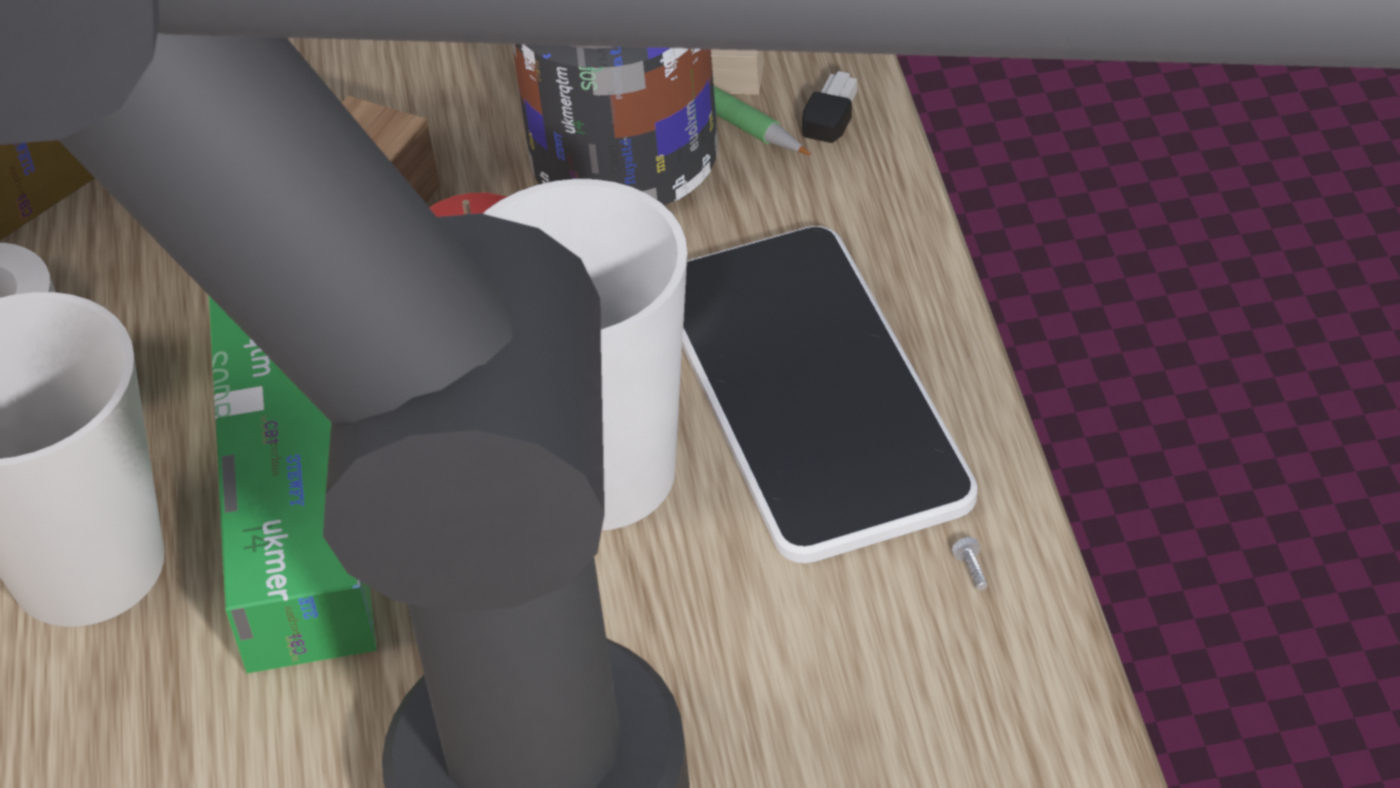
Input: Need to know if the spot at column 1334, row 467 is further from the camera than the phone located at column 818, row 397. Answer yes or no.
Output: yes
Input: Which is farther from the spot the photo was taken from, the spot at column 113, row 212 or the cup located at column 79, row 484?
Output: the spot at column 113, row 212
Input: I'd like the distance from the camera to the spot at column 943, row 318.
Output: 95.0cm
